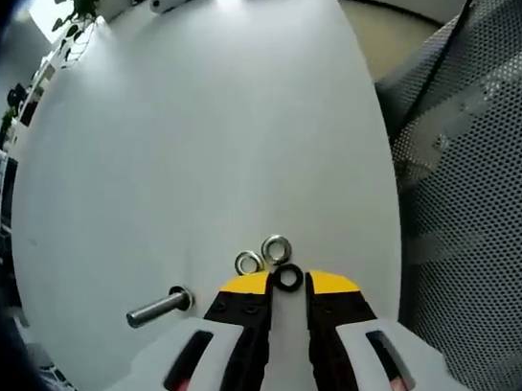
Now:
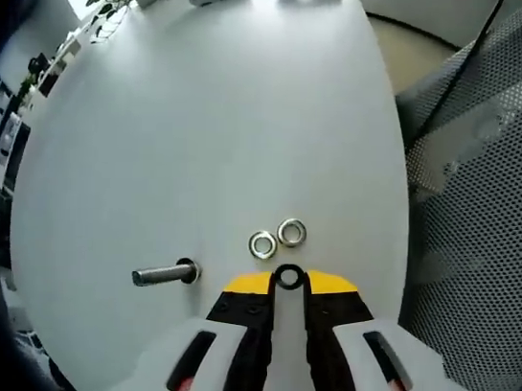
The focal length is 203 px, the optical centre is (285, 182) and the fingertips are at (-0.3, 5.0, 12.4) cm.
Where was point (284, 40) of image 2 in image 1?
[254, 37]
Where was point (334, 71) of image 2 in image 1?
[306, 65]
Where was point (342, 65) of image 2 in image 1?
[314, 57]
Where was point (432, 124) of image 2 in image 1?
[417, 110]
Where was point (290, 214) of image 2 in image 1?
[275, 230]
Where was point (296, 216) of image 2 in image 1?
[280, 231]
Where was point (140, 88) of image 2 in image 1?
[114, 107]
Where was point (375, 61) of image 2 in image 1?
[351, 48]
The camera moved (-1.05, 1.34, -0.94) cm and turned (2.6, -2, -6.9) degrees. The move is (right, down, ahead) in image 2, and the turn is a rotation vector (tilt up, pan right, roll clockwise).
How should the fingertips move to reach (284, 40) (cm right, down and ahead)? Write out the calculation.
Same point in image 1: (254, 37)
Lens distortion: too large to triangulate
Depth by eye ≈ 19.8 cm
Right of the camera ≈ -0.1 cm
Down from the camera ≈ -16.8 cm
From the fingertips = (right, down, depth) - fingertips = (-0.1, -16.8, 19.8) - (-0.3, 5.0, 12.4) = (0.2, -21.8, 7.4) cm
Is that point where the fingertips would close? no
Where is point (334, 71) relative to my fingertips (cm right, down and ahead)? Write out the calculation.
Same point in image 1: (306, 65)
Lens distortion: too large to triangulate
Depth by eye ≈ 17.7 cm
Right of the camera ≈ 4.9 cm
Down from the camera ≈ -11.1 cm
From the fingertips = (right, down, depth) - fingertips = (4.9, -11.1, 17.7) - (-0.3, 5.0, 12.4) = (5.2, -16.1, 5.3) cm
Is that point where the fingertips would close? no
